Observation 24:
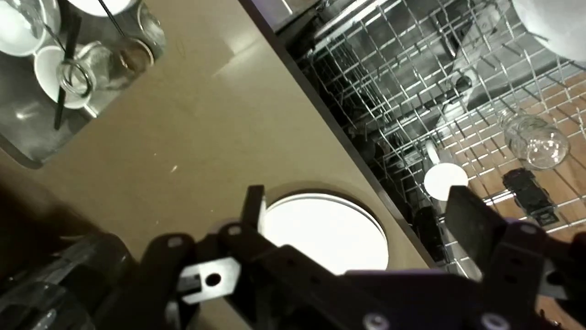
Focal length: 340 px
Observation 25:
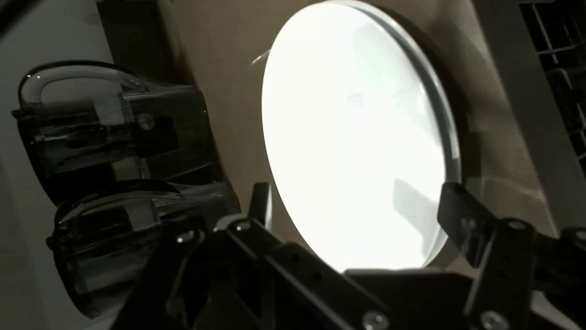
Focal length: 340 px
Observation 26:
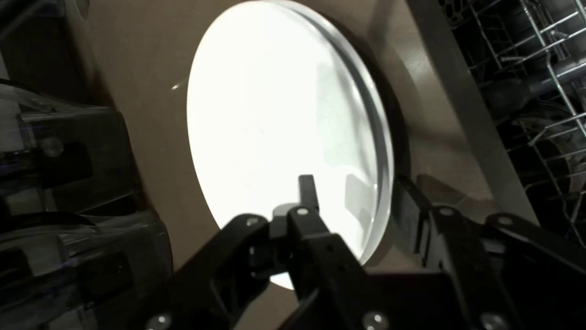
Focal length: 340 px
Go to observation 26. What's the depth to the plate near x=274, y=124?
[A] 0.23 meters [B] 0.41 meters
[A] 0.23 meters
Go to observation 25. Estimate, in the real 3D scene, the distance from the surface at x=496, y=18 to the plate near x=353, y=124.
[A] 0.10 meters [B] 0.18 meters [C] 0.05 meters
[A] 0.10 meters
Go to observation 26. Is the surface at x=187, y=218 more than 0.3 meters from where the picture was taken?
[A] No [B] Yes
[B] Yes
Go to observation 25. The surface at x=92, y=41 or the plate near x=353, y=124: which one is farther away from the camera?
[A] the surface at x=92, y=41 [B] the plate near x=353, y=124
[A] the surface at x=92, y=41
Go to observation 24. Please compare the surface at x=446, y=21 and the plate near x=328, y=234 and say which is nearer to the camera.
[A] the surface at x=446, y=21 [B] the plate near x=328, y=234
[B] the plate near x=328, y=234
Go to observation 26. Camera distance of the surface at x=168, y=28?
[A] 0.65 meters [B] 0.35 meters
[B] 0.35 meters
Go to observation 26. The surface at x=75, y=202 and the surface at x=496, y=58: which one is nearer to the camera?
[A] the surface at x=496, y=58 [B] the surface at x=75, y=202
[A] the surface at x=496, y=58
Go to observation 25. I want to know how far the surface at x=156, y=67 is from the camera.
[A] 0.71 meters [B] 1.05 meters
[A] 0.71 meters
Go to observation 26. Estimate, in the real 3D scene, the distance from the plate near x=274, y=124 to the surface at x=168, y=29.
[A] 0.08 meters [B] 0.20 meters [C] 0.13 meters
[B] 0.20 meters
